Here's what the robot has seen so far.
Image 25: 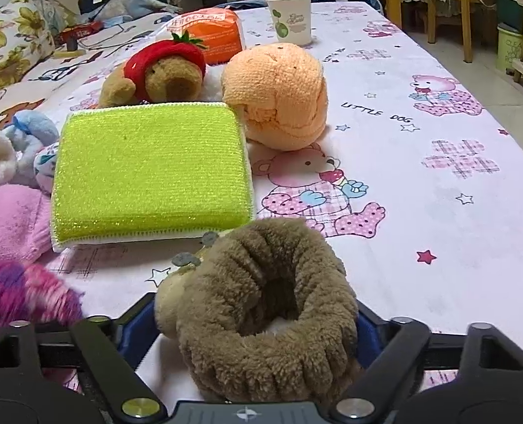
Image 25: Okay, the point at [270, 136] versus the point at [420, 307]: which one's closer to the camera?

the point at [420, 307]

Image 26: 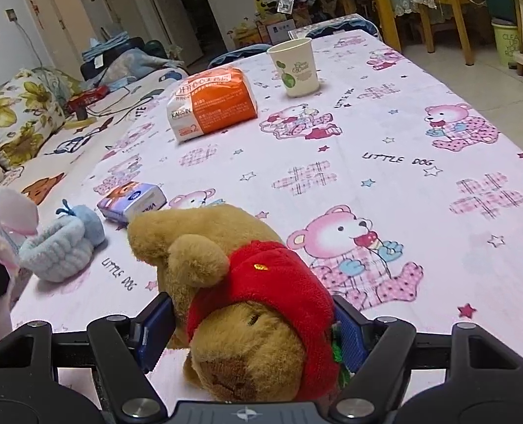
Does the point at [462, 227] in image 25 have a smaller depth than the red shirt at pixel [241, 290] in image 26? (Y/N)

N

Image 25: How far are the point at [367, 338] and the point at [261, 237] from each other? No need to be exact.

about 2 inches

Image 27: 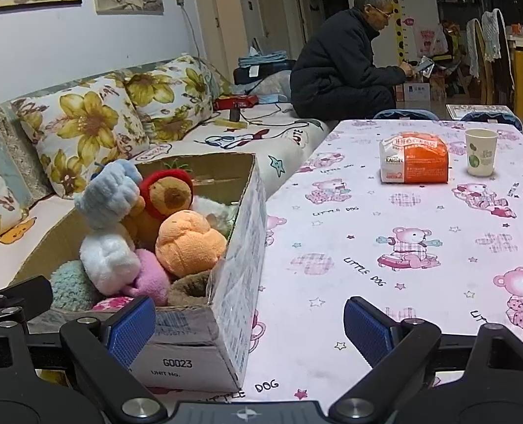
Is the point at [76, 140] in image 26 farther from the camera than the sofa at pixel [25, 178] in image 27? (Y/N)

Y

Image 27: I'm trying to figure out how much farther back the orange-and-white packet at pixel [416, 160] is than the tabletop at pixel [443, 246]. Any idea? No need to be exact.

about 5 inches

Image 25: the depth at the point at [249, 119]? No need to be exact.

about 9 inches

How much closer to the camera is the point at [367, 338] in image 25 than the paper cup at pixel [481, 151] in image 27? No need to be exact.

13 inches

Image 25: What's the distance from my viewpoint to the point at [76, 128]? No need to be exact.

about 8 inches

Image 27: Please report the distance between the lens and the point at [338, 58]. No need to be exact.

about 51 inches

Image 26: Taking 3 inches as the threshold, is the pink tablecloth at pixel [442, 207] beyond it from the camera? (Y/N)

Y

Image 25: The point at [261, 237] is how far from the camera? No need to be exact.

about 5 inches

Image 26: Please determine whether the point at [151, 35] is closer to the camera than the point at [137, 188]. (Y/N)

N

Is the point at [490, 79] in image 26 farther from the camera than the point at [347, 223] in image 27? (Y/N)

Y

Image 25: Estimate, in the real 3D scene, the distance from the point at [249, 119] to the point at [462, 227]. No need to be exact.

about 6 inches

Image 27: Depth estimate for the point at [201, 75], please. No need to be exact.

about 61 inches

